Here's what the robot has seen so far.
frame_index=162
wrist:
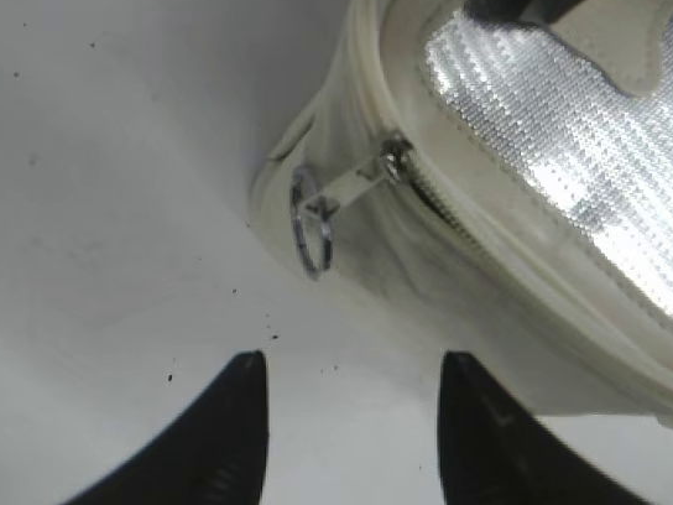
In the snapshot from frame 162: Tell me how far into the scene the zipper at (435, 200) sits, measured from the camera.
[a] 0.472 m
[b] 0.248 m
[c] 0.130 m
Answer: c
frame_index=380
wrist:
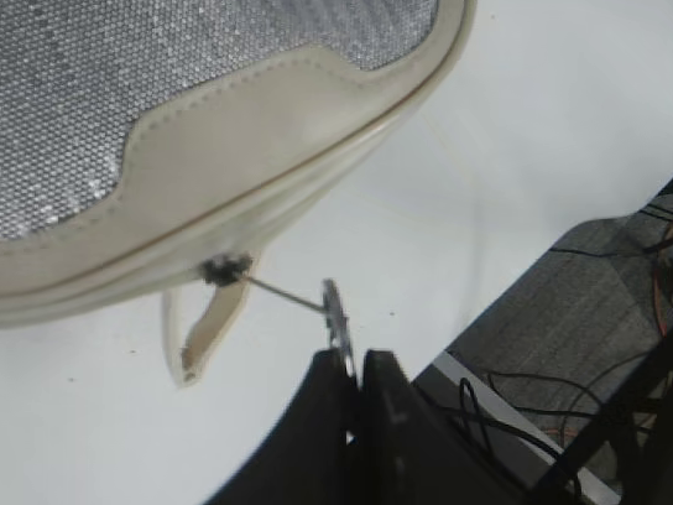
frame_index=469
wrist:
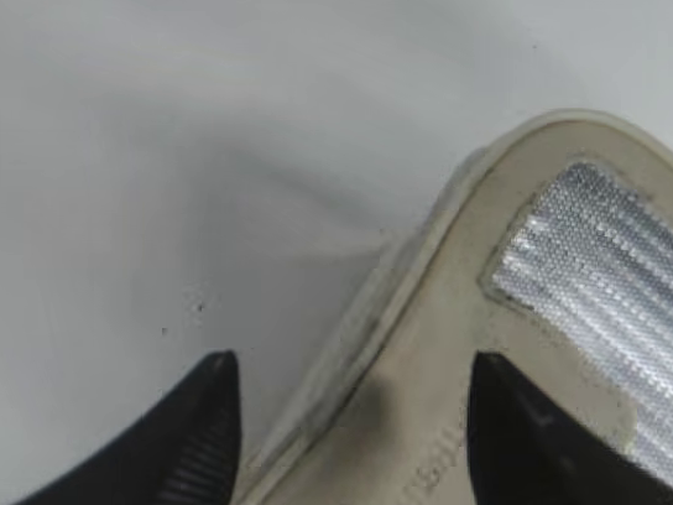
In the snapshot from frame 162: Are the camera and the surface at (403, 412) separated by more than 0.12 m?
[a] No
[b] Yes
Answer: b
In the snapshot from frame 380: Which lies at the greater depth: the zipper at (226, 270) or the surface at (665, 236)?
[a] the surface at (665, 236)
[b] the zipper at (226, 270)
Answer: a
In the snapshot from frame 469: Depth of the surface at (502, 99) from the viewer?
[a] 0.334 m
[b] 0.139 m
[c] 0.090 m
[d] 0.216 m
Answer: a
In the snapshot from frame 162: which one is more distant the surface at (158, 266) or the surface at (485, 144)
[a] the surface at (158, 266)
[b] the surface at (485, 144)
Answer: a
